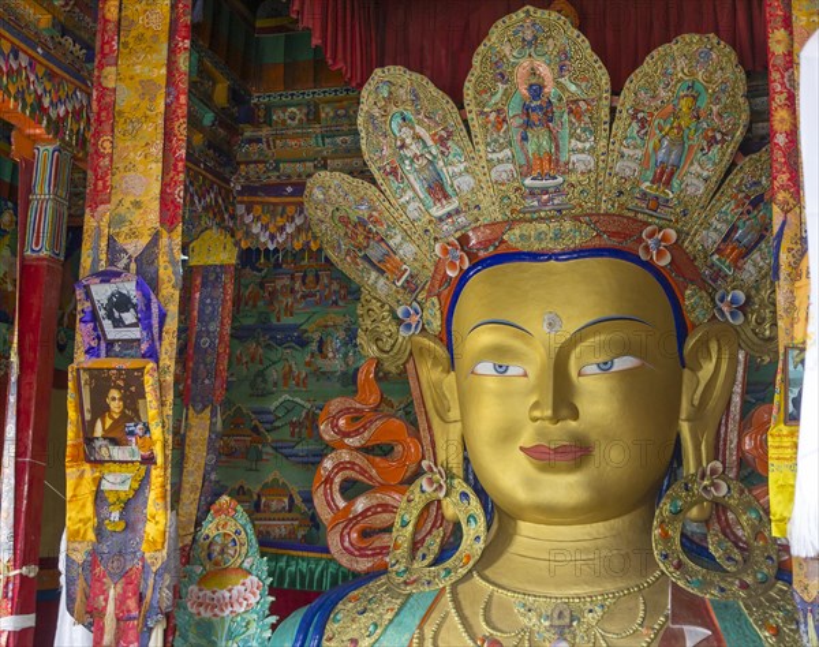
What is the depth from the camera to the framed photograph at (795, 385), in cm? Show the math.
Edge pixels: (795, 346), (788, 424)
Physical size parallel to the image plane ≈ 29.1 cm
Size in pixels = √((795 - 788)² + (424 - 346)²) = 78 px
Focal length ≈ 1040 px
Depth = focal length × physical size / size in pixels = 1040 × 29.1 / 78 = 388.0 cm
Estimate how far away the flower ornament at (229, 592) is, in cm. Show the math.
Edge pixels: (186, 597), (263, 587)
Physical size parallel to the image plane ≈ 35.3 cm
Size in pixels = √((263 - 186)² + (597 - 587)²) = 78 px
Depth = focal length × physical size / size in pixels = 1040 × 35.3 / 78 = 470.7 cm
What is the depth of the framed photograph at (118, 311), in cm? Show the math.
Edge pixels: (113, 281), (113, 342)
Physical size parallel to the image plane ≈ 25.8 cm
Size in pixels = 342 - 281 = 61 px
Depth = focal length × physical size / size in pixels = 1040 × 25.8 / 61 = 439.9 cm
